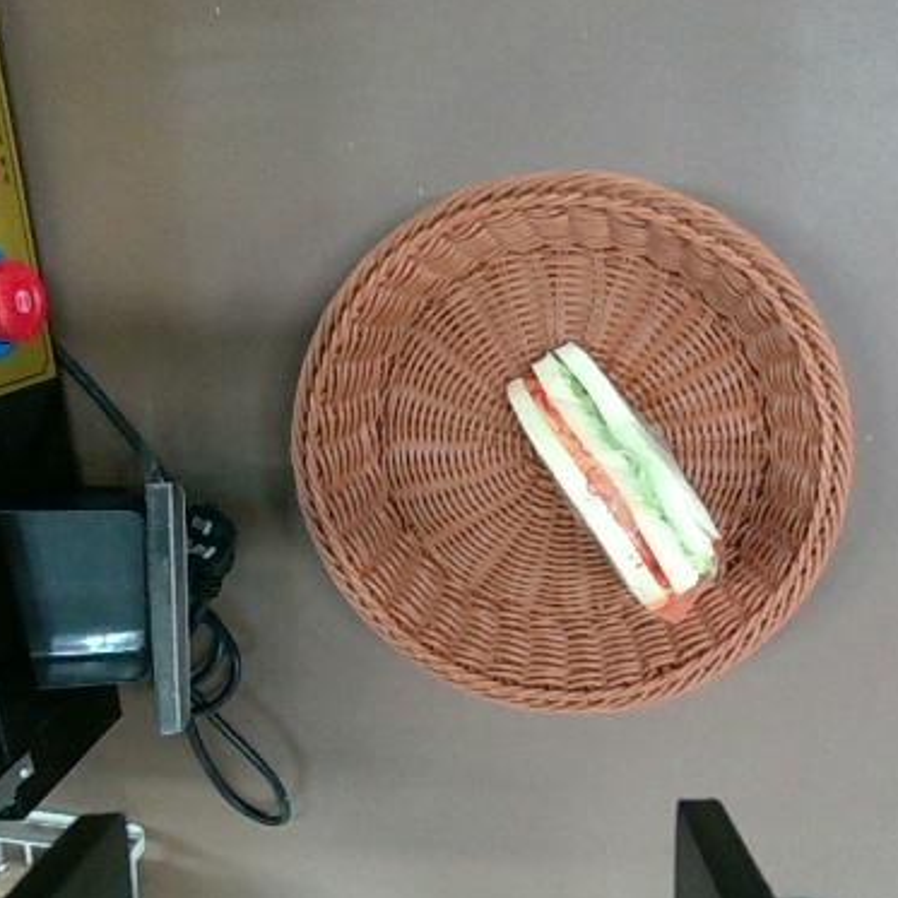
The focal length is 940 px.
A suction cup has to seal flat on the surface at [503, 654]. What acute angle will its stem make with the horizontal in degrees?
approx. 34°
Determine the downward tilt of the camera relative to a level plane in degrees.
approx. 71°
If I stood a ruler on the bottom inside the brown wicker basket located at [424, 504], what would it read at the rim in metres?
approx. 0.05 metres
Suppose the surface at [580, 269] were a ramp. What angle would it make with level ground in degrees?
approx. 5°
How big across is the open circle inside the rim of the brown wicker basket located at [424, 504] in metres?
approx. 0.27 metres
